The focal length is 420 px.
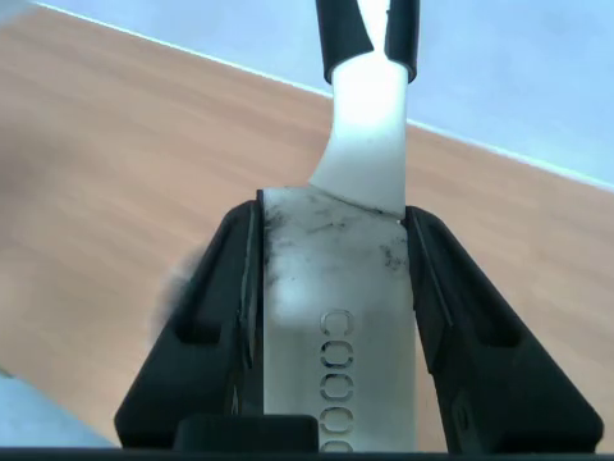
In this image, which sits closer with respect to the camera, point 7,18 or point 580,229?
point 580,229

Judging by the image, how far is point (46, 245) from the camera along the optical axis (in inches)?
21.08

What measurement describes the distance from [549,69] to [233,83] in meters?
0.522

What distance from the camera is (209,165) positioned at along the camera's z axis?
0.659 meters

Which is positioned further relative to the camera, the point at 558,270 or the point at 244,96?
the point at 244,96

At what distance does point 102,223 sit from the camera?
56.4 centimetres

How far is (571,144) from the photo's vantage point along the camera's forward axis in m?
0.574

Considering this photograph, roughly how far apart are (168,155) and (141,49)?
1.071 ft

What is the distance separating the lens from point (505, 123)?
596mm

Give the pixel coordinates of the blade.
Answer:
(334, 295)

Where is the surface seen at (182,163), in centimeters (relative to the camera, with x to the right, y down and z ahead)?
(-19.8, -10.6, 66.1)

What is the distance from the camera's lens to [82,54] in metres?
0.885

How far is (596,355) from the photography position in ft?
1.548

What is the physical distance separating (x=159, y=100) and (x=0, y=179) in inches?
11.78

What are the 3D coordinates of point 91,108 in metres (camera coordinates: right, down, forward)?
(-0.394, -0.223, 0.757)

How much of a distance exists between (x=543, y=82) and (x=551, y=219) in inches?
7.57

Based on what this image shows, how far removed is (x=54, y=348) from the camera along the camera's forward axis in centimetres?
43.9

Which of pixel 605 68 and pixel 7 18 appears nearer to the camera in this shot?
pixel 605 68
